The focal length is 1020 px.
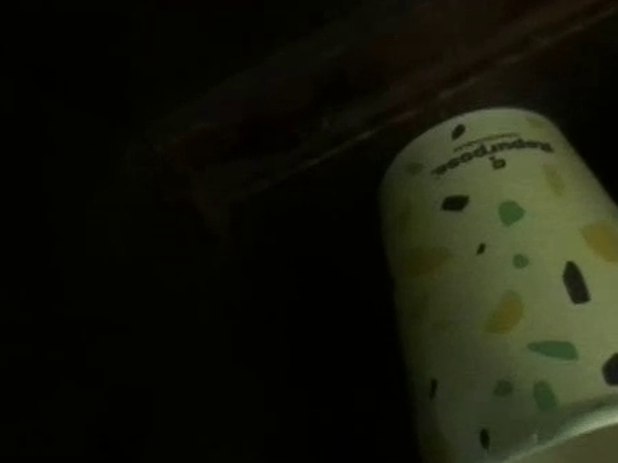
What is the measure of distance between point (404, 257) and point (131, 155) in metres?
0.083

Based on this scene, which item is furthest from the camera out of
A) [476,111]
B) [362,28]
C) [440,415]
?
[476,111]

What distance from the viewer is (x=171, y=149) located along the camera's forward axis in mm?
293

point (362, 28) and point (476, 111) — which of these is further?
point (476, 111)

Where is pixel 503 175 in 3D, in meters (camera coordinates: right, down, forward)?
(0.053, -0.015, 0.286)

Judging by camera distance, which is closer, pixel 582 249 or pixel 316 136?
pixel 582 249

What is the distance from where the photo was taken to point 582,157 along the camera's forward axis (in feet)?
1.084

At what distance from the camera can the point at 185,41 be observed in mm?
271

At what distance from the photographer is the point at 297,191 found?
316 mm

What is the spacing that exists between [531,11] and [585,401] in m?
0.114

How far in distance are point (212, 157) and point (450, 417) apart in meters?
0.106

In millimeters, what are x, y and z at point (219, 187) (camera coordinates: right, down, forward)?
(-27, -13, 307)

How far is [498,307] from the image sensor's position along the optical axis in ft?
0.834

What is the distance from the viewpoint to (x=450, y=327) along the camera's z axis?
0.262 meters

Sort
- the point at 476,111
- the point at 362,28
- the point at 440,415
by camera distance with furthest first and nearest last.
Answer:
the point at 476,111 > the point at 362,28 > the point at 440,415

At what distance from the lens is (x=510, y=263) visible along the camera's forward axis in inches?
10.34

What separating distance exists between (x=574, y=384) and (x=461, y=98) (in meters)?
0.104

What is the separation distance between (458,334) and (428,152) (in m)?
0.068

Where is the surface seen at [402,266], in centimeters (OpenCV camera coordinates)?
(2.6, 1.0, 29.0)

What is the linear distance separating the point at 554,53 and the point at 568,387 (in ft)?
0.357

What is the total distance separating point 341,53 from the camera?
28.5 cm

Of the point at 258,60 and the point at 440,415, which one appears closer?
the point at 440,415

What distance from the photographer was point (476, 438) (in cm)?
23.6
